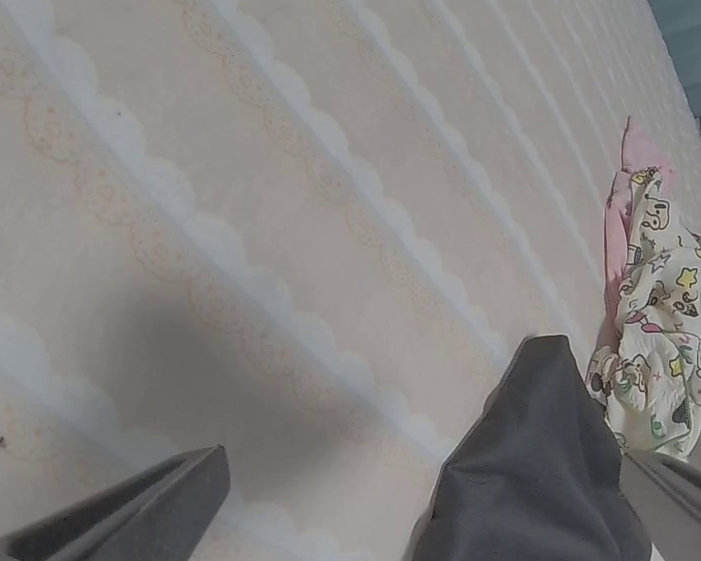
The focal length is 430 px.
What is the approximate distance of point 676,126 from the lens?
0.735m

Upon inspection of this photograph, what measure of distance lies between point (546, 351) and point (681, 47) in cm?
154.4

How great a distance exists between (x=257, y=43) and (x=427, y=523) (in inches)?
10.19

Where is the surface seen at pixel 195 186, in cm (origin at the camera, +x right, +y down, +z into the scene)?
(-6.0, -3.5, 15.9)

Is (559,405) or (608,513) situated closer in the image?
(559,405)

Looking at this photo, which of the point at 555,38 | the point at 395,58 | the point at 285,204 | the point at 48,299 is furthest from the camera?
the point at 555,38

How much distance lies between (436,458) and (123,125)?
21.9 cm

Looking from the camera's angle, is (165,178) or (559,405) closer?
(165,178)

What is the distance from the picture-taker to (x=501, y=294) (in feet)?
0.889

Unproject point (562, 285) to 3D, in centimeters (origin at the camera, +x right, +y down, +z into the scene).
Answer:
(17.6, 0.5, 32.6)

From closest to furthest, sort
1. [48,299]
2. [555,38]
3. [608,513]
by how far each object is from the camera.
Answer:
1. [48,299]
2. [608,513]
3. [555,38]

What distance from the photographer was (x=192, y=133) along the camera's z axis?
0.159 metres

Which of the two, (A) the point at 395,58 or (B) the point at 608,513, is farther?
(B) the point at 608,513

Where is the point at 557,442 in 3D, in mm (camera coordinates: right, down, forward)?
(136, 112, 256)

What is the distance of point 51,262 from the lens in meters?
0.127

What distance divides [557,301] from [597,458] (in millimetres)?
132

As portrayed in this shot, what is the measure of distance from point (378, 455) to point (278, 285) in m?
0.097

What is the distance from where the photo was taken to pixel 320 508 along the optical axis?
0.180 meters

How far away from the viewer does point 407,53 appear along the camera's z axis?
234 millimetres

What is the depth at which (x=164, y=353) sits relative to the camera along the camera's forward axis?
0.148 m

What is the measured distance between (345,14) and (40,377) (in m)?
0.216

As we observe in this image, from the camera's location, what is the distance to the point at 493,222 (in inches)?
10.70

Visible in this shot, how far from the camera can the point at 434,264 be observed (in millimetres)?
235
